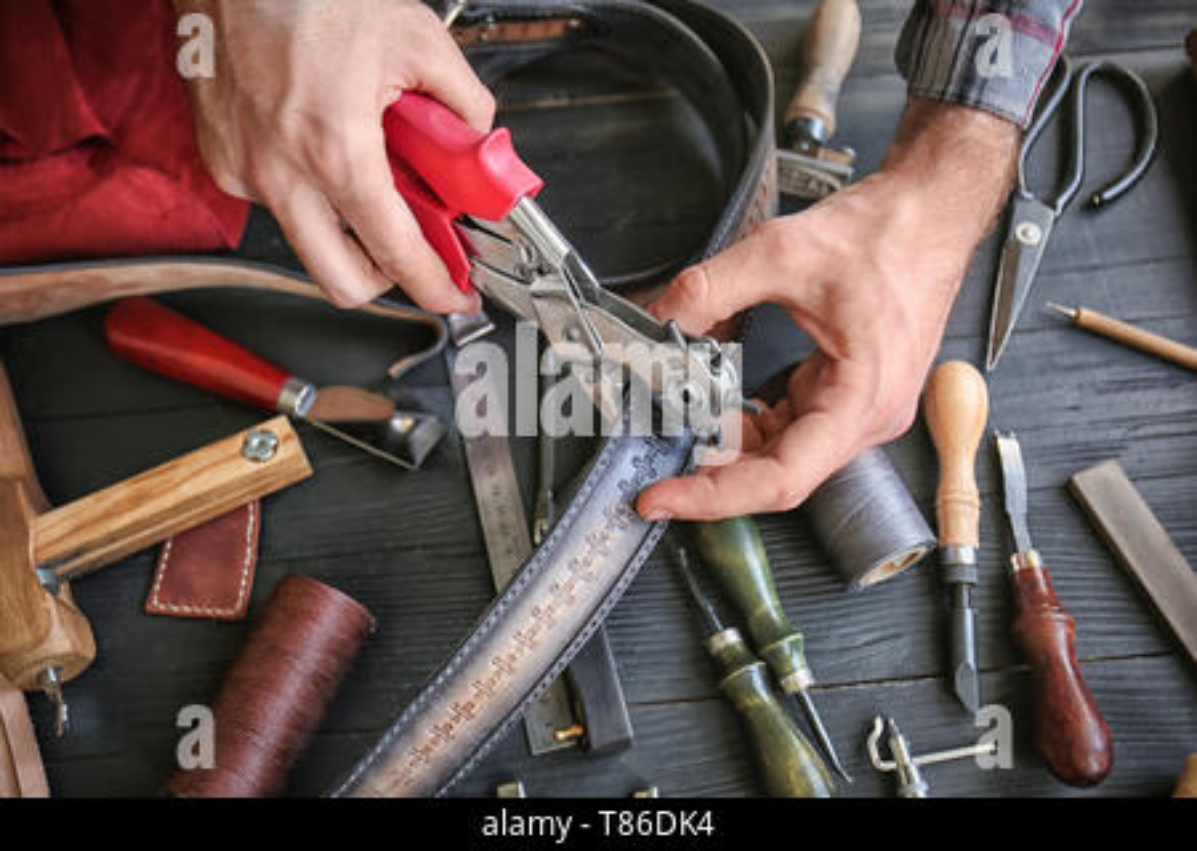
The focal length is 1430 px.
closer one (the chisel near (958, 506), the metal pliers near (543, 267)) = the metal pliers
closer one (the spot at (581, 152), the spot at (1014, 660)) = the spot at (1014, 660)
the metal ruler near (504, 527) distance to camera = 29.8 in
